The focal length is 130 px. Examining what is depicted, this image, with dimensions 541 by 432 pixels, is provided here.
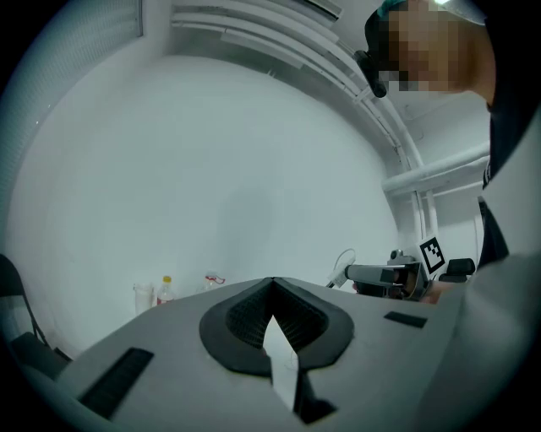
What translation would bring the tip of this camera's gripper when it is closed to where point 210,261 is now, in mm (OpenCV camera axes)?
(-239, 124, 343)

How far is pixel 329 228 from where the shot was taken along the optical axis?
71.8 centimetres

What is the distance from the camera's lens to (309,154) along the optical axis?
774 millimetres

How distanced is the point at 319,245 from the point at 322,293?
2.103 ft

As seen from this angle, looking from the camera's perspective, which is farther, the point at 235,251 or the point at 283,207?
the point at 283,207

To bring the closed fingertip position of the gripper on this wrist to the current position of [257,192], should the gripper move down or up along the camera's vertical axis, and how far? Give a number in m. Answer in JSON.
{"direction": "up", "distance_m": 0.159}

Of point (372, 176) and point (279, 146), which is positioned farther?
point (372, 176)

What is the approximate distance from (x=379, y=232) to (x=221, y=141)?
4.820 feet

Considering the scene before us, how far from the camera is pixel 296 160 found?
0.714 meters

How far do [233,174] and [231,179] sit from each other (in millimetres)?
28

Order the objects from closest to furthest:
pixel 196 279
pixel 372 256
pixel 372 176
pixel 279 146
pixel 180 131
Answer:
pixel 196 279 < pixel 180 131 < pixel 279 146 < pixel 372 256 < pixel 372 176

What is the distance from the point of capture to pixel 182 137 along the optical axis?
477 mm

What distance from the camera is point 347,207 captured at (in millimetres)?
835

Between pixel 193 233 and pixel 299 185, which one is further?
pixel 299 185

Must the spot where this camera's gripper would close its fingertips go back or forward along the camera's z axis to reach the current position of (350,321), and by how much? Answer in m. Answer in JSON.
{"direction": "back", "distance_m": 0.066}

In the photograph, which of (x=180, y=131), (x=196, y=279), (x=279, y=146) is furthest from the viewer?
(x=279, y=146)

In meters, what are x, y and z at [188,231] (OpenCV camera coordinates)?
(-0.316, 0.062, 0.437)

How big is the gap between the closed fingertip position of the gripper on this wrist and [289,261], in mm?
504

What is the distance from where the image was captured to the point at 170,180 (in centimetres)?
43.6

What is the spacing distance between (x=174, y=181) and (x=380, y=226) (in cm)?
161.5

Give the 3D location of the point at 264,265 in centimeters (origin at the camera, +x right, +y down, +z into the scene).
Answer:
(-2.8, 21.7, 53.1)

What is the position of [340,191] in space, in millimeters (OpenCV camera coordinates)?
(494, -174, 831)

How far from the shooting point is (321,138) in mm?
875

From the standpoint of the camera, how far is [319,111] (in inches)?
38.41

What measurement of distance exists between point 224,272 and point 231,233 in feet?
0.532

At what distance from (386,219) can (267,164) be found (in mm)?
1433

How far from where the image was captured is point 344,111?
1255mm
